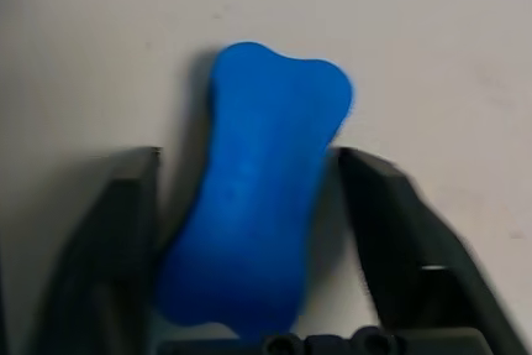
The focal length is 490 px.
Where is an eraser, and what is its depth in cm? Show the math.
Pixel: (253, 188)
Edge pixels: (218, 323), (286, 57)
Size in pixels = √((286 - 218)² + (323 - 57)²) = 275 px
Real size ≈ 7.1 cm
Depth = focal length · real size / size in pixels = 490 · 7.1 / 275 = 12.7 cm
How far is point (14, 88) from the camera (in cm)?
14.7
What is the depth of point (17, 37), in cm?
14.7
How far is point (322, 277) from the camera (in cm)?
16.3
